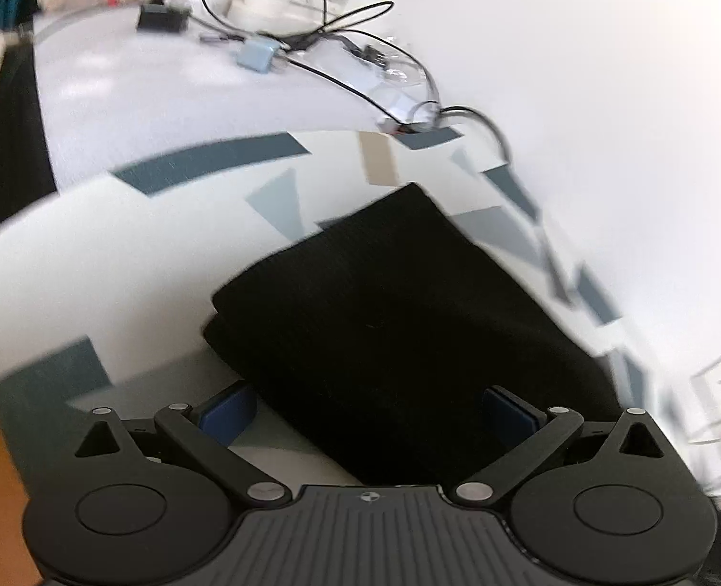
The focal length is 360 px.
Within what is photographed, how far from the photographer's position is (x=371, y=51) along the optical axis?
487 mm

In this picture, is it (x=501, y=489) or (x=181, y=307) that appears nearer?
(x=501, y=489)

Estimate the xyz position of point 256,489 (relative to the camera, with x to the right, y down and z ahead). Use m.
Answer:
(-0.020, 0.038, 0.060)

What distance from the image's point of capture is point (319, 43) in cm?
44.8

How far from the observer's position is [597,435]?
0.076m

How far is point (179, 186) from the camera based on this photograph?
0.191 meters

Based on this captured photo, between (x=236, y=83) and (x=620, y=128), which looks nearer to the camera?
(x=236, y=83)

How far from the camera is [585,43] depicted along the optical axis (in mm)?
339

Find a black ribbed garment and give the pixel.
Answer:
(391, 312)

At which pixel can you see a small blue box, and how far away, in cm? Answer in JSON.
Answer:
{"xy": [256, 53], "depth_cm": 27.7}

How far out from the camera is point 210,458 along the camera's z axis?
70mm

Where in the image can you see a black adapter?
(159,18)

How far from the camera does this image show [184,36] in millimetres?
286

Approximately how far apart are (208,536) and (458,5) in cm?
64.9

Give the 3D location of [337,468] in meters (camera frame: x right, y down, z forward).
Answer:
(-0.011, 0.077, 0.145)

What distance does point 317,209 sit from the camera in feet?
0.799

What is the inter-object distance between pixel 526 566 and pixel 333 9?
746 mm

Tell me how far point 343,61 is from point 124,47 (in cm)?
30.8

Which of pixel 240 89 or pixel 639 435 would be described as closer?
pixel 639 435

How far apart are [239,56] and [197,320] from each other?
0.274 metres
